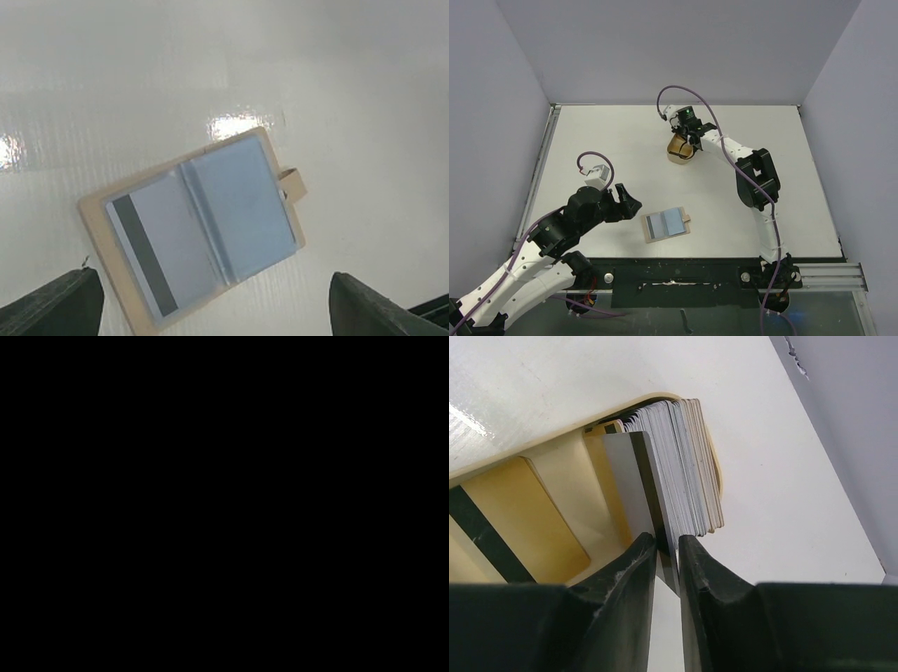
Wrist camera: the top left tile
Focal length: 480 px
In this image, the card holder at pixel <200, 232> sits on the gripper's left.
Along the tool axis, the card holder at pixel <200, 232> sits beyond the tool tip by 12.8 cm.
